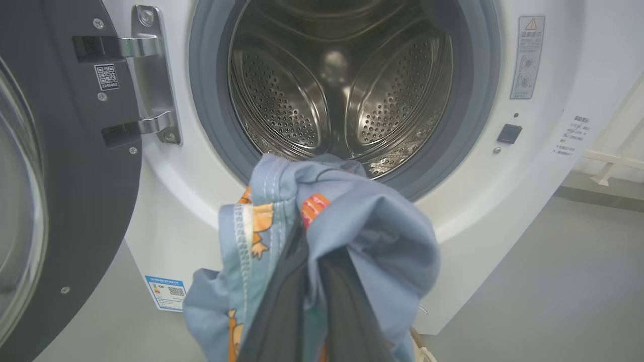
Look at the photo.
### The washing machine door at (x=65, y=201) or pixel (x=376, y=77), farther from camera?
It's pixel (x=376, y=77).

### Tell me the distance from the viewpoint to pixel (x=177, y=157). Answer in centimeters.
Maybe 29.7cm.

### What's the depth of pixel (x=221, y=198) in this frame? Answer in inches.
It's roughly 13.1in from the lens.

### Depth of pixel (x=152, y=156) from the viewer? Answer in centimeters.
I'd estimate 28.8cm.

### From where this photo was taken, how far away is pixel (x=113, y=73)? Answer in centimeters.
It's about 19.9cm away.

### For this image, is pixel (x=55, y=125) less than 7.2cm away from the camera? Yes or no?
No.

